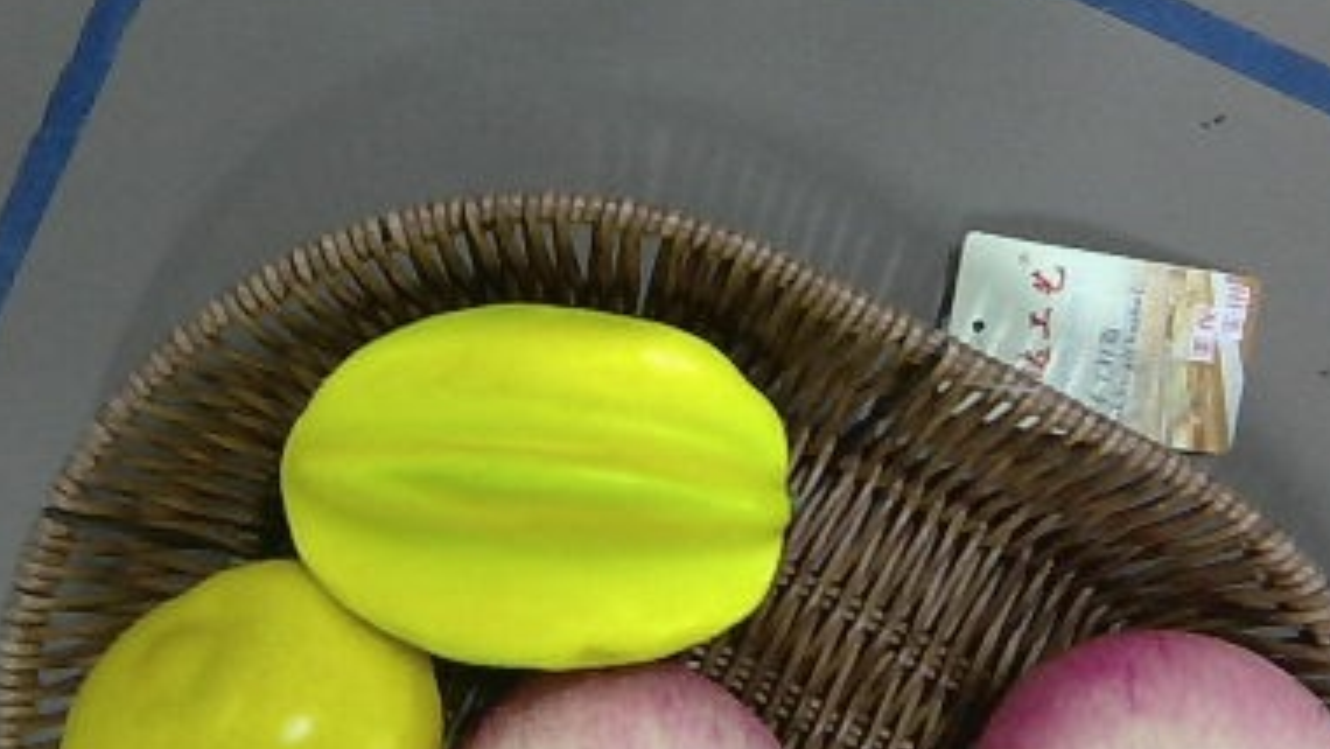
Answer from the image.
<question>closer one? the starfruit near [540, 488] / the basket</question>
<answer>the starfruit</answer>
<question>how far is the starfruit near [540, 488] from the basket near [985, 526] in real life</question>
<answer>11.9 cm</answer>
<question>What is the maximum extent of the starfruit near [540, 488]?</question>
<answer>10.2 cm</answer>
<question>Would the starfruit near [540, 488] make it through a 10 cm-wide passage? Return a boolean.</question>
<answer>true</answer>
